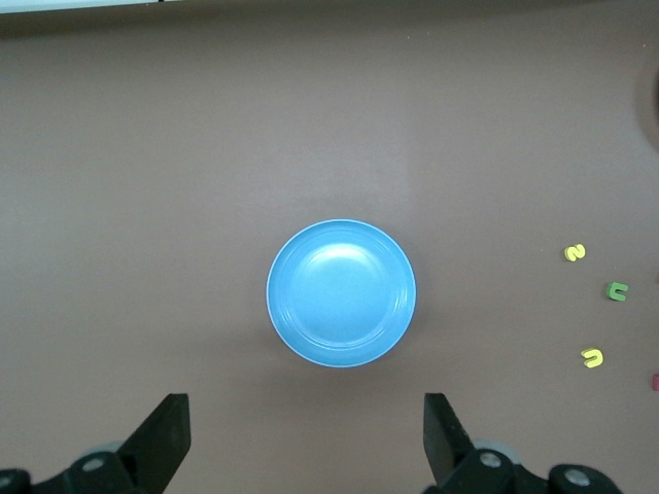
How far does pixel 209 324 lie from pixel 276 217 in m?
0.17

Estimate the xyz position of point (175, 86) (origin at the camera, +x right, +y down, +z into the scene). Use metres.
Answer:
(-0.216, -0.226, 0.545)

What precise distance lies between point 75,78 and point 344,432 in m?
0.61

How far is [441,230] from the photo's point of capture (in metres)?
0.55

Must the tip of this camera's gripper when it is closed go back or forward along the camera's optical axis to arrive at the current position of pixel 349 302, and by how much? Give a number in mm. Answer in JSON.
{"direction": "forward", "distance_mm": 379}

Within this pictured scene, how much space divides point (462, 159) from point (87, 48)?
0.54m

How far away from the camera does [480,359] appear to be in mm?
556

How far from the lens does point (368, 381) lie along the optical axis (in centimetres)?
55.5

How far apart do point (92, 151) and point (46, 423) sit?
384mm

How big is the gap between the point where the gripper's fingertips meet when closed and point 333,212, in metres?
0.40

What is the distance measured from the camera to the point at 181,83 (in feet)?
1.79

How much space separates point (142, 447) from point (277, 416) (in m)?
0.47

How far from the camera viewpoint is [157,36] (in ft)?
1.78

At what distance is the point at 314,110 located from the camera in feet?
1.80

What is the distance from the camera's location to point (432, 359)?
1.821 feet

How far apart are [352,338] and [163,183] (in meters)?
0.34

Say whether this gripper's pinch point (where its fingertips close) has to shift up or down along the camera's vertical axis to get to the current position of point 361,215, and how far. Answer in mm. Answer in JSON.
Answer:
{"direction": "up", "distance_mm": 112}

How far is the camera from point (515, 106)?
55.0 centimetres

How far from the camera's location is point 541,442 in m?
0.56

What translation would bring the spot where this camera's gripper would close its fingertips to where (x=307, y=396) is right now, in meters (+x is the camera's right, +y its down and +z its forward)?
(-0.025, 0.140, 0.390)

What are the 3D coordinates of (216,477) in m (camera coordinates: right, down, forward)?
(-0.163, 0.317, 0.555)

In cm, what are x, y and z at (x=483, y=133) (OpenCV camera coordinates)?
(20.9, -16.4, 55.0)
